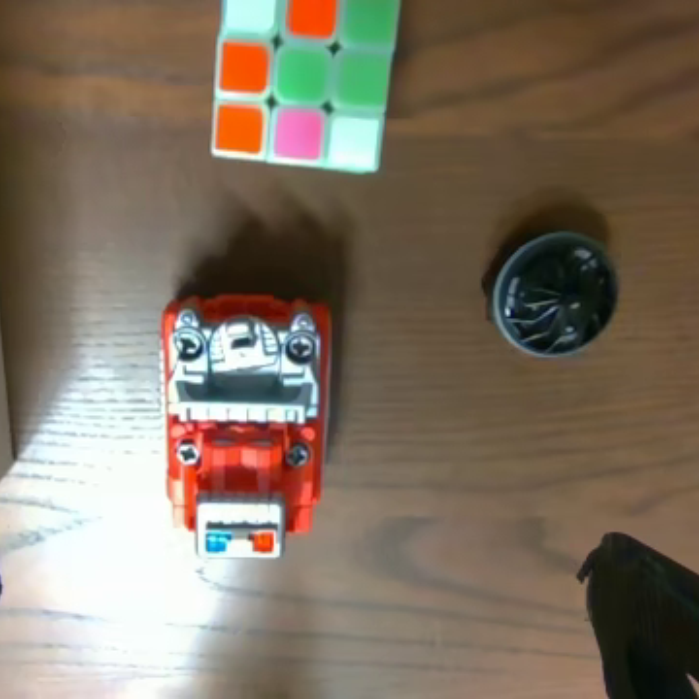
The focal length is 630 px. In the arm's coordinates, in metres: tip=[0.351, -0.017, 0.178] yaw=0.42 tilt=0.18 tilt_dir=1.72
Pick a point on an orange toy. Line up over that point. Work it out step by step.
Orange toy: at (247, 342)
Going straight down, the gripper lands at: (267, 348)
Error right in the image ≈ -0.007 m
Error up in the image ≈ 0.002 m
Image right, in the arm's axes = (cos(yaw), sin(yaw)) = (cos(0.42), sin(0.42)) = (0.913, 0.408)
Image up, in the arm's axes = (-sin(yaw), cos(yaw)) = (-0.408, 0.913)
Move = error right × image right + error up × image up = -0.007 × (0.913, 0.408) + 0.002 × (-0.408, 0.913) = (-0.007, -0.001) m
New position = tip + move = (0.351, -0.017) + (-0.007, -0.001) = (0.344, -0.018) m
Length of the move = √((-0.007)² + (-0.001)²) = 0.007 m
Lined up to begin with (within 0.02 m)? 0.007 < 0.02, so yes
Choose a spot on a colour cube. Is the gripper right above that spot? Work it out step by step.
Colour cube: at (303, 49)
Going straight down, the gripper lands at: (267, 348)
Error right in the image ≈ 0.012 m
Error up in the image ≈ 0.098 m
Image right, in the arm's axes = (cos(yaw), sin(yaw)) = (cos(0.42), sin(0.42)) = (0.913, 0.408)
Image up, in the arm's axes = (-sin(yaw), cos(yaw)) = (-0.408, 0.913)
Move = error right × image right + error up × image up = 0.012 × (0.913, 0.408) + 0.098 × (-0.408, 0.913) = (-0.029, 0.094) m
New position = tip + move = (0.351, -0.017) + (-0.029, 0.094) = (0.322, 0.077) m
Length of the move = √((-0.029)² + 0.094²) = 0.098 m
Lined up (within 0.02 m)? 0.098 ≥ 0.02, so no
